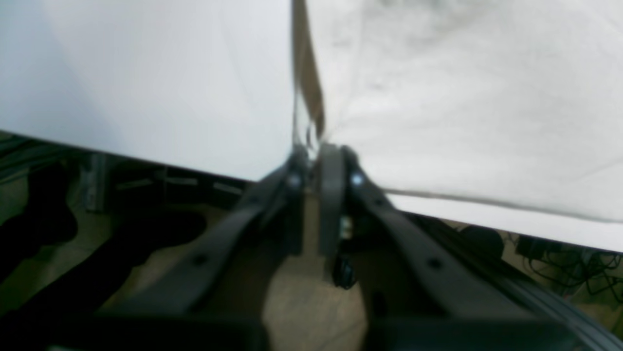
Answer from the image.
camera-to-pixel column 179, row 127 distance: 111 mm
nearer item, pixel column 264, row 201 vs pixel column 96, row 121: pixel column 264, row 201
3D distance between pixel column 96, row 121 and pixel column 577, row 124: 226 mm
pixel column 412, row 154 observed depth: 129 mm
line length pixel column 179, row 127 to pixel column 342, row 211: 76 mm
